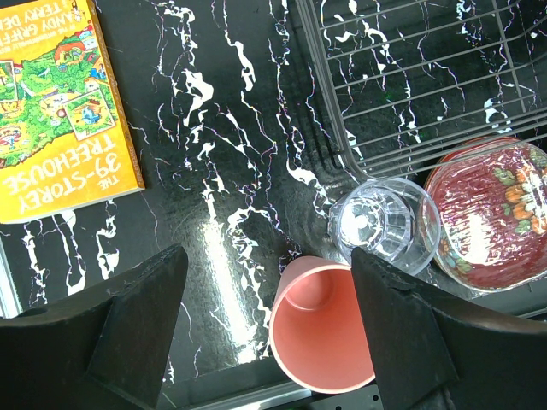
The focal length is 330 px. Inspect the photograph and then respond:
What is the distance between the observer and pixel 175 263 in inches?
5.07

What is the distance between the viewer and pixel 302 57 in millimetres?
347

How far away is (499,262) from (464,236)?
0.148 ft

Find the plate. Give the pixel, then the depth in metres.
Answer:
[496,214], 0.346 metres

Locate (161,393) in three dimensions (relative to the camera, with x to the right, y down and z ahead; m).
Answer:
(-0.122, 0.198, 0.352)

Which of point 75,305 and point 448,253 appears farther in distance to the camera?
point 448,253

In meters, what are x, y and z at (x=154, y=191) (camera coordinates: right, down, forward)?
(-0.125, -0.017, 0.344)

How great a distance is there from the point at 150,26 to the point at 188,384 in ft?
1.24

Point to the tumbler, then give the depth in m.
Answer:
(385, 224), 0.349 m

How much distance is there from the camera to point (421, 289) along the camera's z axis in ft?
0.31

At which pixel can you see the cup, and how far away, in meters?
(320, 328), 0.297 meters

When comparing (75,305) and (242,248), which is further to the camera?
(242,248)

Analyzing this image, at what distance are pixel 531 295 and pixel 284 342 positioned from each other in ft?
0.99

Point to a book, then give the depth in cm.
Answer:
(60, 95), 31.6 cm

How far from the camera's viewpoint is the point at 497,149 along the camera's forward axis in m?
0.32

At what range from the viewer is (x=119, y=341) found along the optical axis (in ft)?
0.27

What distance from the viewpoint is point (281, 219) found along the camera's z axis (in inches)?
13.71

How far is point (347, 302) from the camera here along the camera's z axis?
29.9cm

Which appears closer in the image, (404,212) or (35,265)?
(404,212)

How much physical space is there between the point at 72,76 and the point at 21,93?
0.164ft

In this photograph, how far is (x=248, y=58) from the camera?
13.58 inches
